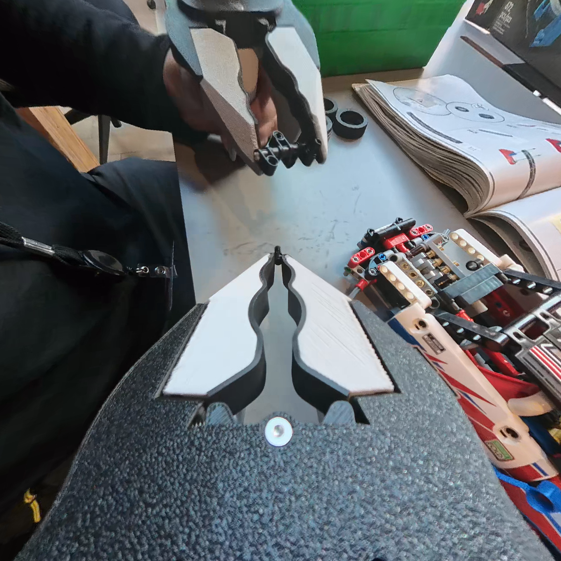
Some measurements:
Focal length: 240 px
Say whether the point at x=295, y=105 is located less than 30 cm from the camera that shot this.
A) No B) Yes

B

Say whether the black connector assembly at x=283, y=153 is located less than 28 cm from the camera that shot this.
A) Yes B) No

A

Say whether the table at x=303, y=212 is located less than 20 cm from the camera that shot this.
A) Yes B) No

B

